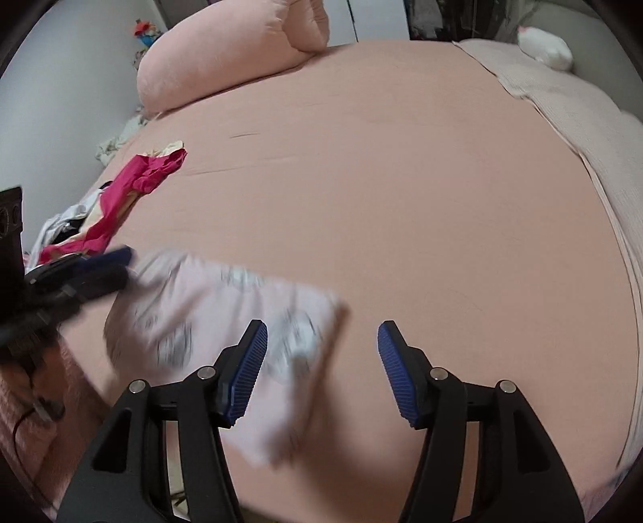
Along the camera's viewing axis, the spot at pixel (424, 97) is 35 cm out.
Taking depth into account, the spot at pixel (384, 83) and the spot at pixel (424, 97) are 12 cm apart.
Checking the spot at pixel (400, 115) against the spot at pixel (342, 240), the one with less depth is the spot at pixel (342, 240).
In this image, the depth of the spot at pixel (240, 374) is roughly 8 cm.
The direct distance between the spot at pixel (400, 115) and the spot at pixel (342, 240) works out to 26 cm.
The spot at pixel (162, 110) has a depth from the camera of 83 cm.
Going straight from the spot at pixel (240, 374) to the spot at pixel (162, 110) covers 128 cm.
